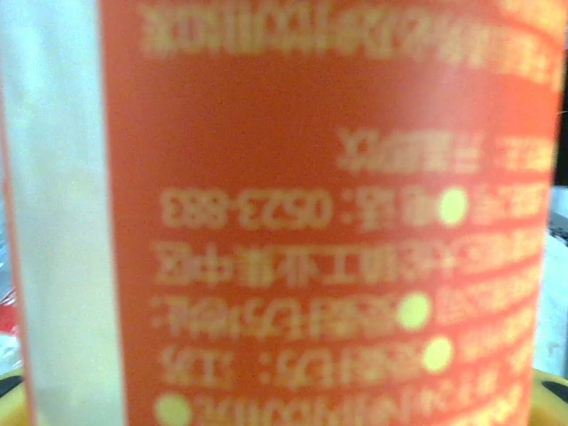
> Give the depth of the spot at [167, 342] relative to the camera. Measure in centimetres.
4.8 cm.
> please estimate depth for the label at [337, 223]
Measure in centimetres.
4.7 cm.
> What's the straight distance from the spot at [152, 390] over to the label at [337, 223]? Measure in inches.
1.4 in.
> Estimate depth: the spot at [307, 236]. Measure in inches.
1.8 in.
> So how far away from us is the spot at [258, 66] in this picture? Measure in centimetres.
4.4 cm.
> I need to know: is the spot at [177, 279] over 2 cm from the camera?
Yes.
